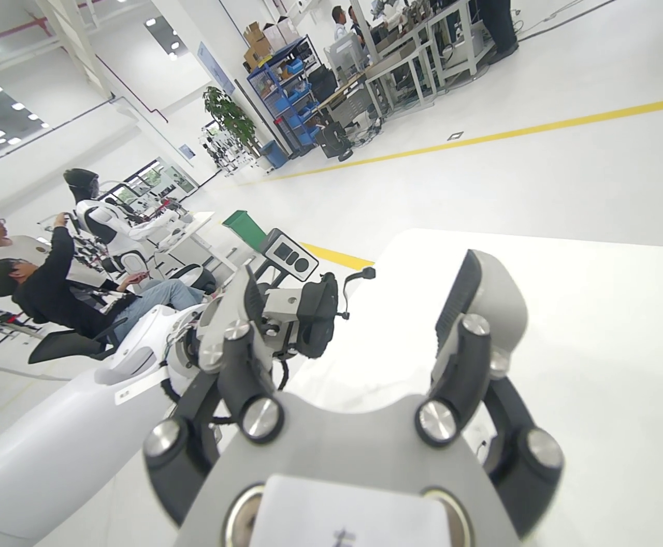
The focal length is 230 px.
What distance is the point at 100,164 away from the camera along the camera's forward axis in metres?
4.969

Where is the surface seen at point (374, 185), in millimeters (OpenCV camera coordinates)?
(236, -725, 2390)

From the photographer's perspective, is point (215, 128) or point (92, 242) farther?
point (215, 128)

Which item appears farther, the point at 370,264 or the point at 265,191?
the point at 265,191

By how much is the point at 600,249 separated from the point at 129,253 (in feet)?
9.665

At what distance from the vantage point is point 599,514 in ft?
0.622

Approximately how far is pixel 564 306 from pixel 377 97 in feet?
13.781

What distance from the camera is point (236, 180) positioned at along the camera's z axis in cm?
565.5

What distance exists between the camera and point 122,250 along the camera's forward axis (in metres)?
2.066

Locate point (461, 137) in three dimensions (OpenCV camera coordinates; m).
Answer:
(1.043, -1.128, 2.183)

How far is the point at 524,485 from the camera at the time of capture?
55mm

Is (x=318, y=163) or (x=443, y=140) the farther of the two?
(x=318, y=163)

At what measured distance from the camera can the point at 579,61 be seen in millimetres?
2036

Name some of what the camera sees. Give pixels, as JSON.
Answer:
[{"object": "zip tie", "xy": [370, 271]}]

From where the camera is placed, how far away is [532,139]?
166.0 cm

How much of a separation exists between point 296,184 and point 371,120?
163.1cm

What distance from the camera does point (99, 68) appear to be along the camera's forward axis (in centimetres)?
458.3

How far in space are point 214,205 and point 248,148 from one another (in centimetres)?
144.1
